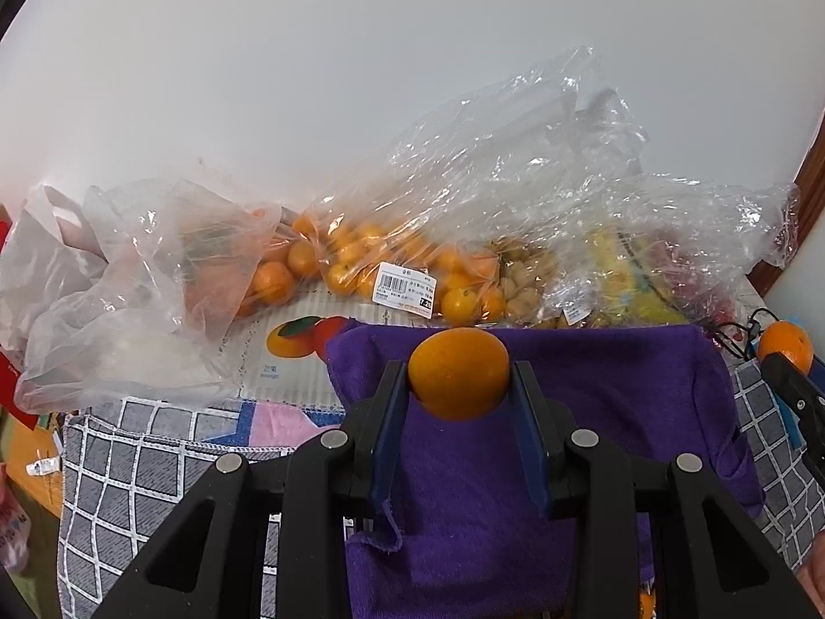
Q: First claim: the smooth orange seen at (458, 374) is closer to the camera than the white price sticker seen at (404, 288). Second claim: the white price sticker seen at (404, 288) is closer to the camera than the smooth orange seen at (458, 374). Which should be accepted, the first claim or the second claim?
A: the first claim
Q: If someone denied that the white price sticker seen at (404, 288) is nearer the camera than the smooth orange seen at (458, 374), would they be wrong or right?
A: right
